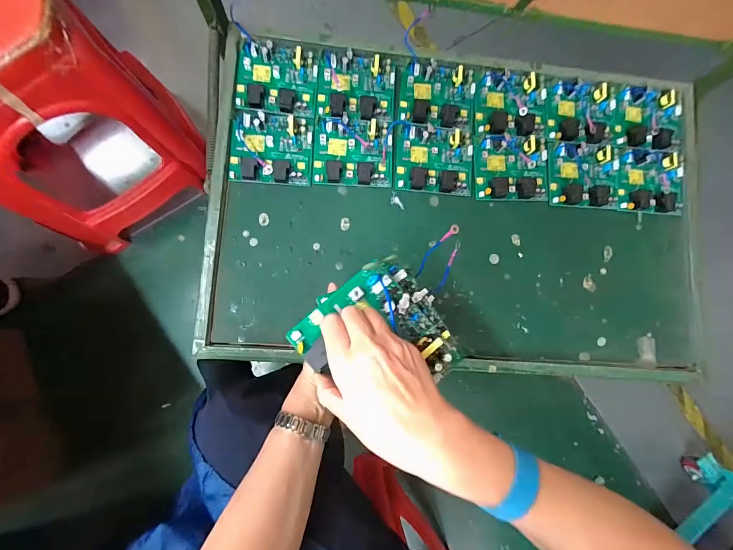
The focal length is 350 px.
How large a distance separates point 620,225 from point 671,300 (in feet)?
0.544

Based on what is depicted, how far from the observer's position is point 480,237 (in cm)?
59.8

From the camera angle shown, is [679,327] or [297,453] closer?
[297,453]

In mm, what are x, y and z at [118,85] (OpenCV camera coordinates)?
(-407, -310, 573)

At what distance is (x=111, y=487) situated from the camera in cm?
74.7

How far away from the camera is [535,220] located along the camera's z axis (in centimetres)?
61.0

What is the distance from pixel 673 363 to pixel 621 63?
0.678m

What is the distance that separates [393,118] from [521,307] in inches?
15.42

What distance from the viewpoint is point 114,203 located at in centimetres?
72.4

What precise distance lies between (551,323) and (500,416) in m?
0.417

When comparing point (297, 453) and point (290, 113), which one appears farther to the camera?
point (290, 113)

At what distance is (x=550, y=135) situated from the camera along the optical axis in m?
0.628

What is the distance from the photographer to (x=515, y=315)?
59.3cm

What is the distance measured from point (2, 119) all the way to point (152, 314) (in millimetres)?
515

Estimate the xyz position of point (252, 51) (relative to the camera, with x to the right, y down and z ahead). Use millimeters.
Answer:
(-190, -373, 584)

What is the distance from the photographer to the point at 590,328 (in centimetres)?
60.9

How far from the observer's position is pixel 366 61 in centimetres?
60.6

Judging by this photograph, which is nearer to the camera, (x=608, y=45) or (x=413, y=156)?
(x=413, y=156)

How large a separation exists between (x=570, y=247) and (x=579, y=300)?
0.094 meters

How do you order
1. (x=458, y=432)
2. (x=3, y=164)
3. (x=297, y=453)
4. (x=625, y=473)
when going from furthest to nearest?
(x=625, y=473) → (x=3, y=164) → (x=297, y=453) → (x=458, y=432)

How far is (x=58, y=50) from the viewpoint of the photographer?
18.43 inches

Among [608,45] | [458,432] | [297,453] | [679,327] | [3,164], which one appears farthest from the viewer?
[608,45]

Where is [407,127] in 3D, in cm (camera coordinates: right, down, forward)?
(7.0, -25.0, 59.3)
